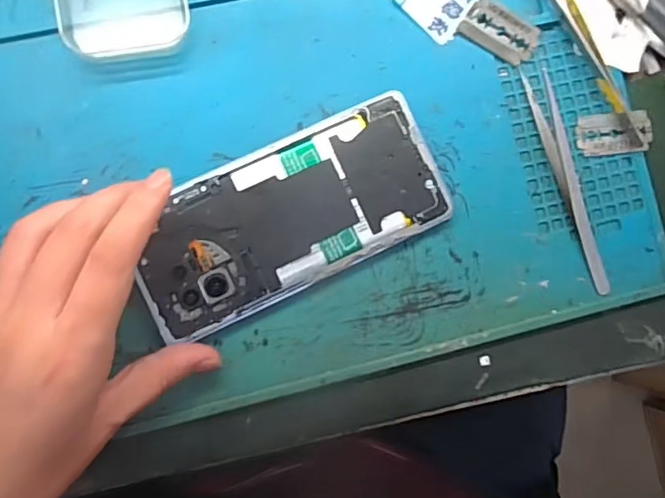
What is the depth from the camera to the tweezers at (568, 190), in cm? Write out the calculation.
Edges: (521, 67), (597, 292)
Physical size across the line of sight ≈ 12.7 cm
Size in pixels = √((597 - 521)² + (292 - 67)²) = 237 px
Focal length ≈ 540 px
Depth = focal length · physical size / size in pixels = 540 · 12.7 / 237 = 28.9 cm
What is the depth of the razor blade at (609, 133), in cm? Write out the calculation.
Edges: (575, 139), (653, 130)
Physical size across the line of sight ≈ 4.3 cm
Size in pixels = √((653 - 575)² + (139 - 130)²) = 79 px
Depth = focal length · physical size / size in pixels = 540 · 4.3 / 79 = 29.4 cm
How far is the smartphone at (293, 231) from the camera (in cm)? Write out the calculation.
Edges: (139, 288), (429, 150)
Physical size across the line of sight ≈ 16.5 cm
Size in pixels = √((429 - 139)² + (288 - 150)²) = 321 px
Depth = focal length · physical size / size in pixels = 540 · 16.5 / 321 = 27.8 cm
